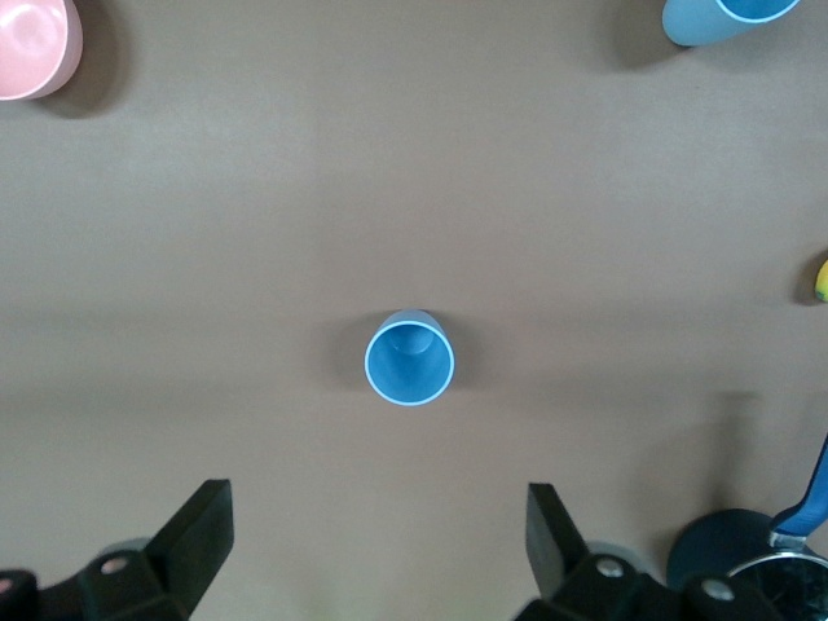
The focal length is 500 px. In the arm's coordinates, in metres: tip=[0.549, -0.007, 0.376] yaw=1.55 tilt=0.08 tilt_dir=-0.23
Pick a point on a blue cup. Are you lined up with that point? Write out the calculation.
Blue cup: at (409, 356)
Where the gripper would land: (409, 300)
Error right in the picture: about 0.000 m
Error up in the picture: about -0.059 m
Picture right, in the arm's axes = (cos(yaw), sin(yaw)) = (cos(1.55), sin(1.55)) = (0.021, 1.000)
Picture up, in the arm's axes = (-sin(yaw), cos(yaw)) = (-1.000, 0.021)
Move = error right * picture right + error up * picture up = 0.000 * (0.021, 1.000) + (-0.059) * (-1.000, 0.021) = (0.059, -0.001) m
New position = tip + move = (0.549, -0.007) + (0.059, -0.001) = (0.608, -0.008) m
Length of the move = sqrt(0.059^2 + (-0.001)^2) = 0.059 m
Lined up (within 0.02 m)? 0.059 >= 0.02, so no
